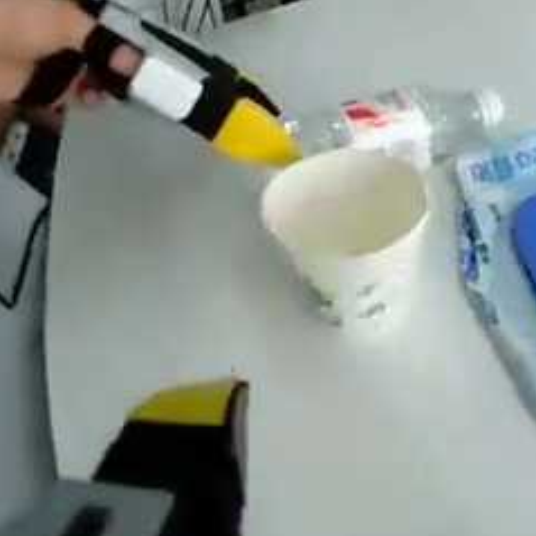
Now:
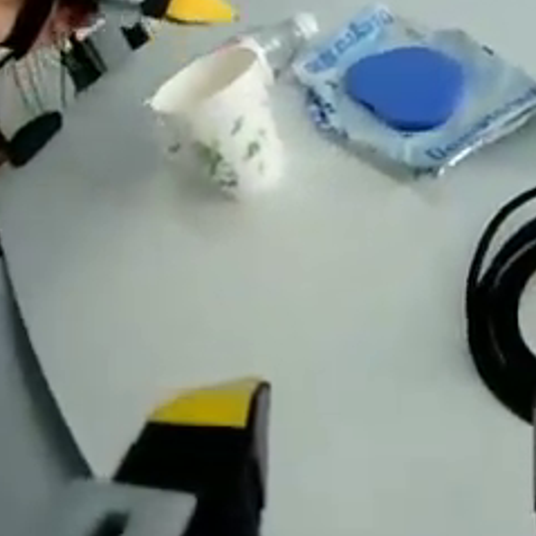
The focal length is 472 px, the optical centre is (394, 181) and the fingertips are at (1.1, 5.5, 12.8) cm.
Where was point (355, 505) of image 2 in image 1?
out of view
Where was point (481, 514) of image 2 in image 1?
out of view
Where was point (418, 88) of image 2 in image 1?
out of view
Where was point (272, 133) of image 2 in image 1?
[406, 283]
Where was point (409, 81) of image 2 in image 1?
out of view
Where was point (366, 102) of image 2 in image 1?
[530, 272]
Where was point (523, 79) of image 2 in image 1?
out of view
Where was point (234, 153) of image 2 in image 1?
[350, 308]
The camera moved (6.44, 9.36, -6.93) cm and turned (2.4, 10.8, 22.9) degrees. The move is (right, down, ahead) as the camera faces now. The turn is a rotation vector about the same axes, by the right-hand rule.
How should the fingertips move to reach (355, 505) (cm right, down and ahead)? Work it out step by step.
In image 1: out of view, so can't triangulate
Depth ≈ 14.9 cm
Right of the camera ≈ -1.5 cm
Down from the camera ≈ 12.4 cm
From the fingertips = (right, down, depth) - fingertips = (-1.5, 12.4, 14.9) - (1.1, 5.5, 12.8) = (-2.6, 6.9, 2.1) cm
Between the fingers? no
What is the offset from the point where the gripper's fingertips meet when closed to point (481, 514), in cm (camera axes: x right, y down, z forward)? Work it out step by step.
In image 1: out of view, so can't triangulate
Depth ≈ 13.7 cm
Right of the camera ≈ 3.1 cm
Down from the camera ≈ 12.1 cm
From the fingertips = (right, down, depth) - fingertips = (3.1, 12.1, 13.7) - (1.1, 5.5, 12.8) = (2.0, 6.6, 0.9) cm
Between the fingers? no
